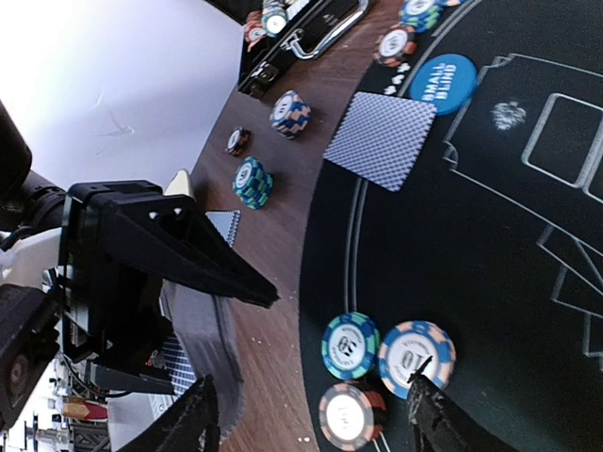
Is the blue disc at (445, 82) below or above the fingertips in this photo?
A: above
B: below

A: above

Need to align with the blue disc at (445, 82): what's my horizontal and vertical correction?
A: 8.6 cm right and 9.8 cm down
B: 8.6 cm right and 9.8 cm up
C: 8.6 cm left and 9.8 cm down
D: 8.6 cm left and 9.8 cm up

B: 8.6 cm right and 9.8 cm up

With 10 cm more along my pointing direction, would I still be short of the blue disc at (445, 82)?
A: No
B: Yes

B: Yes

